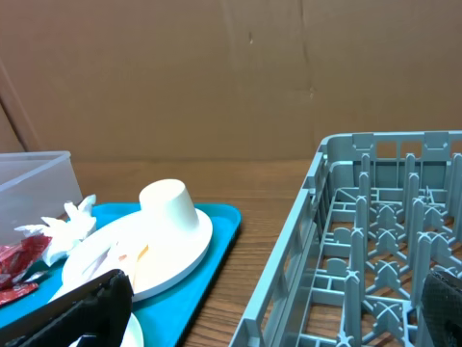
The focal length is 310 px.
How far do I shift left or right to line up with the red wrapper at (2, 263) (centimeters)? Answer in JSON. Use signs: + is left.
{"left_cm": 33.5}
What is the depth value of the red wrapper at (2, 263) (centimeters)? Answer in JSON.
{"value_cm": 37.6}
